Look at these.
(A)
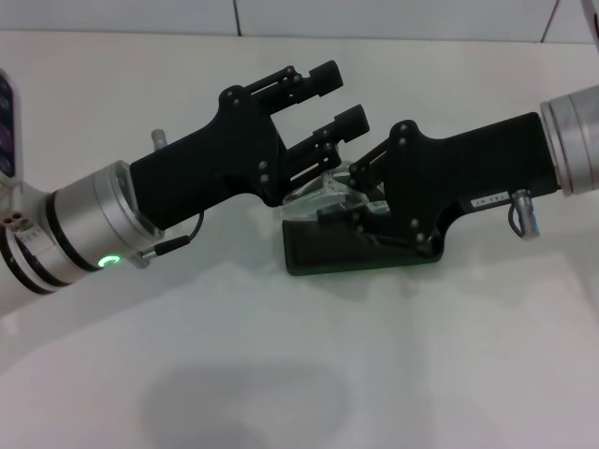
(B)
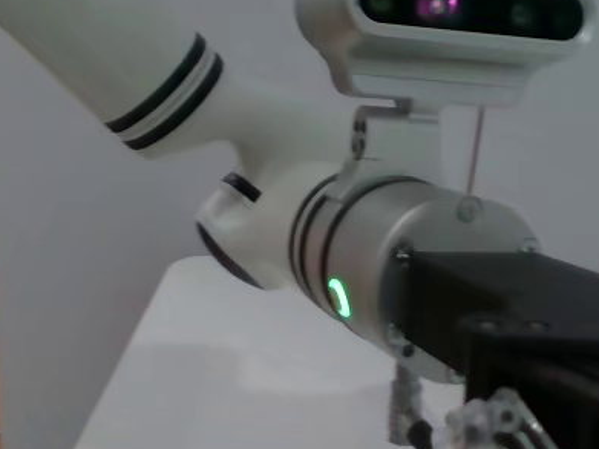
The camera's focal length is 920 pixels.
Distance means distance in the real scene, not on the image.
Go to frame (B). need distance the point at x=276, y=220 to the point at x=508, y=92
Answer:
10.2 centimetres
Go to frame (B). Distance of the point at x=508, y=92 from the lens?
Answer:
33.7 centimetres
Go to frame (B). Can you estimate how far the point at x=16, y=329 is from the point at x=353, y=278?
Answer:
52.4 centimetres
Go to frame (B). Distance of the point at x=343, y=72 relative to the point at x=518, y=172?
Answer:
38.0 centimetres
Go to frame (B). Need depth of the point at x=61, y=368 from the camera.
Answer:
78.0 centimetres
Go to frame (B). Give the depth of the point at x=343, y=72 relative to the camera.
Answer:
31.2 centimetres
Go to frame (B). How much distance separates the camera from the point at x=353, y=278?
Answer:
31.4 centimetres
